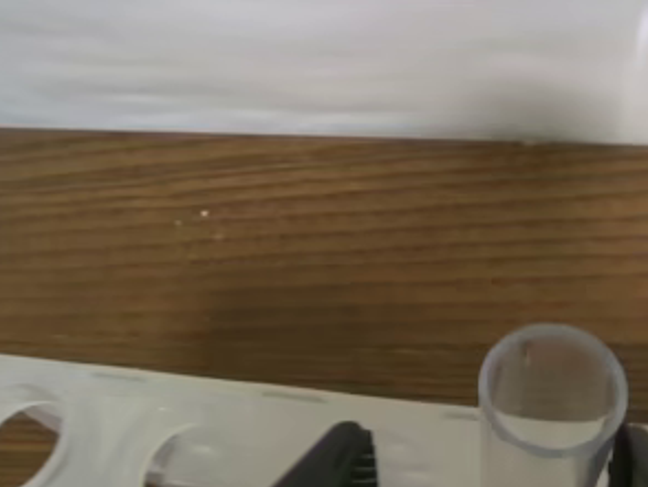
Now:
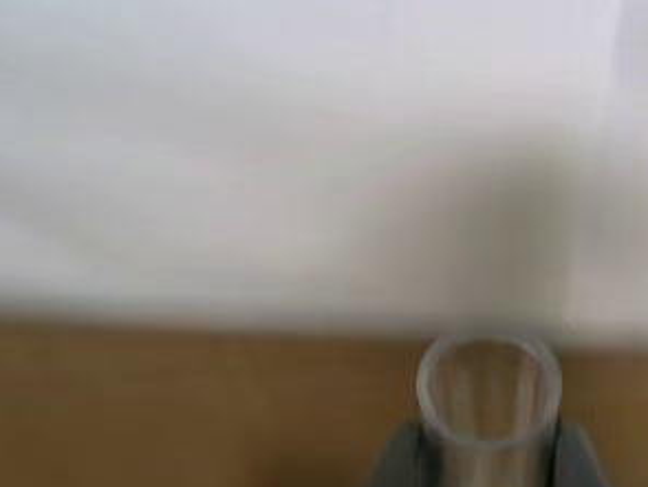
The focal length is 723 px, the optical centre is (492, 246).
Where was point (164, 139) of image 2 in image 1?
out of view
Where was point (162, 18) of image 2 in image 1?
out of view
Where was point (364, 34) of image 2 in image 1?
out of view
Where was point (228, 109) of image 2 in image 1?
out of view
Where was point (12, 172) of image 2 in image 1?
out of view
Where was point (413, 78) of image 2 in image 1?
out of view
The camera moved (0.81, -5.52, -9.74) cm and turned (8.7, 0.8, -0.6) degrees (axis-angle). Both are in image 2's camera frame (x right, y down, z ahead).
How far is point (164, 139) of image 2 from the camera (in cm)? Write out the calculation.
Same point in image 1: out of view, so can't triangulate
Depth ≈ 27.9 cm
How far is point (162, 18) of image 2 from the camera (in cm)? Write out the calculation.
Same point in image 1: out of view, so can't triangulate
Depth ≈ 23.9 cm
